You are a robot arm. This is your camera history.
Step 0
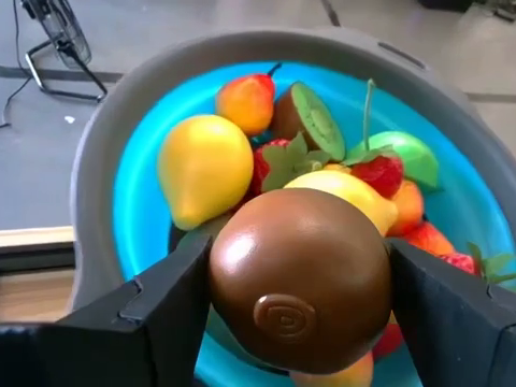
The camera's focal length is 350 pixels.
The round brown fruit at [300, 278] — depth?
0.081 m
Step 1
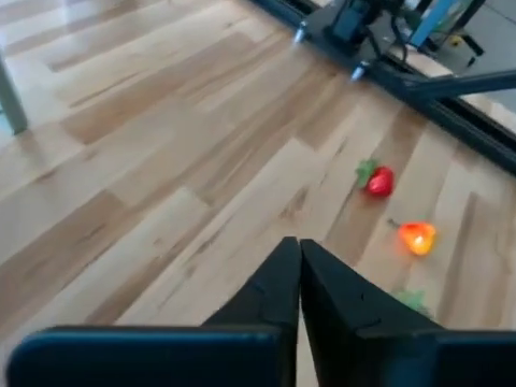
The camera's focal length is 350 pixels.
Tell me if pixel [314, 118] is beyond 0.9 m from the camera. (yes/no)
No
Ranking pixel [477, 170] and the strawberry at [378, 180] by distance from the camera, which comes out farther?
Pixel [477, 170]
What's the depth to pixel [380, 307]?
0.063 m
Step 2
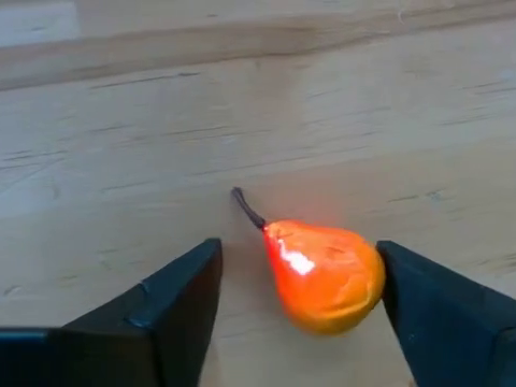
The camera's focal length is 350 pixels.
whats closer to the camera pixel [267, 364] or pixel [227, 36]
Pixel [227, 36]
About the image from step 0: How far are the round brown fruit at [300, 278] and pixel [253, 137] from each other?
0.112 m
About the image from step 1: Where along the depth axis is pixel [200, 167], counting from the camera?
0.346 m
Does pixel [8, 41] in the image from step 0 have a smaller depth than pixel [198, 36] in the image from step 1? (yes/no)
No
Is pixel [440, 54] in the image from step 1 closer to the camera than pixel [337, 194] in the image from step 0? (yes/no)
No
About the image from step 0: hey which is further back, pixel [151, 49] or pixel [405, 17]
Pixel [405, 17]
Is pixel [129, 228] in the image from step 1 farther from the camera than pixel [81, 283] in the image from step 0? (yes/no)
Yes
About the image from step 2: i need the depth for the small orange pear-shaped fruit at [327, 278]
0.088 m
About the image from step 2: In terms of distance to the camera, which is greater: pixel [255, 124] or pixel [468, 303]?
Pixel [255, 124]
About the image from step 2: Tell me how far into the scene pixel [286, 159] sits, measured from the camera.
0.108 m
